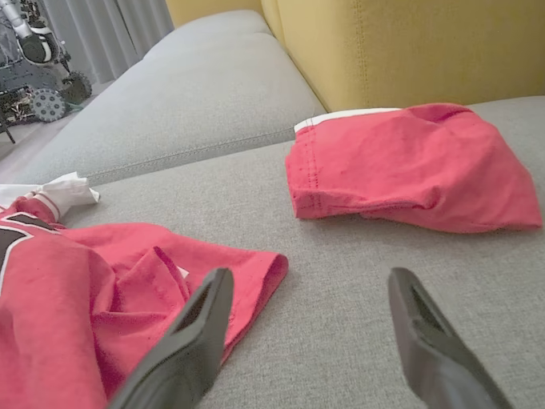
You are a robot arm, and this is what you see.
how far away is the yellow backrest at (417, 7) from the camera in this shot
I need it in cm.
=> 51 centimetres
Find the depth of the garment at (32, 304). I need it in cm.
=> 19 centimetres
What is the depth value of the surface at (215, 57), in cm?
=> 111 centimetres
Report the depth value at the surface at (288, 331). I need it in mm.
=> 204 millimetres
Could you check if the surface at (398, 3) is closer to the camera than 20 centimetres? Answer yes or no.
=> No
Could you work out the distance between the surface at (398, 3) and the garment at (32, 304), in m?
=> 0.51 metres
